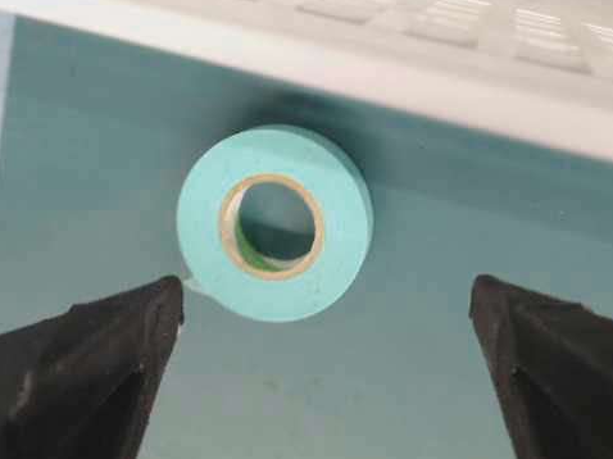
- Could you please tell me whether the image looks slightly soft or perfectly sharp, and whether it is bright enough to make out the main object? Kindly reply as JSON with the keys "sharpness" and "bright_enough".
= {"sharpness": "slightly soft", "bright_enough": true}
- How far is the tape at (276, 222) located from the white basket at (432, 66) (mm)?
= 143
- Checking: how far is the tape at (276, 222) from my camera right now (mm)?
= 237
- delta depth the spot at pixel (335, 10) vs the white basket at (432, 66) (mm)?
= 30
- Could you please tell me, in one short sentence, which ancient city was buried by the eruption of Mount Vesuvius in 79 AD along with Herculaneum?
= That city was Pompeii.
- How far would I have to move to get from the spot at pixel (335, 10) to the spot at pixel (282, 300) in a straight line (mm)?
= 114
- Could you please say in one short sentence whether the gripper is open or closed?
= The gripper is open, with a wide gap between its two dark fingers.
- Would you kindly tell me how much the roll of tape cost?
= Sorry, the photo can't show that.
